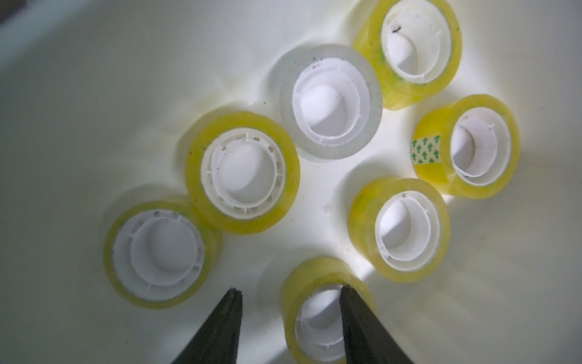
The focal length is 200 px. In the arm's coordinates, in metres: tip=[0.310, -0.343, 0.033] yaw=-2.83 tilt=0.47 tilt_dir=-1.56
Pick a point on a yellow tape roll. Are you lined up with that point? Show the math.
Yellow tape roll: at (399, 220)
Going straight down, the gripper lands at: (290, 296)
Error right in the picture ≈ 0.064 m
Error up in the picture ≈ 0.029 m
Picture right, in the arm's axes = (cos(yaw), sin(yaw)) = (cos(-2.83), sin(-2.83)) = (-0.952, -0.307)
Picture up, in the arm's axes = (-sin(yaw), cos(yaw)) = (0.307, -0.952)
Move = error right · picture right + error up · picture up = 0.064 · (-0.952, -0.307) + 0.029 · (0.307, -0.952) = (-0.052, -0.047) m
Target = tip + move = (0.310, -0.343) + (-0.052, -0.047) = (0.258, -0.390) m
Distance to move = √((-0.052)² + (-0.047)²) = 0.070 m
Lined up (within 0.02 m)? 0.070 ≥ 0.02, so no
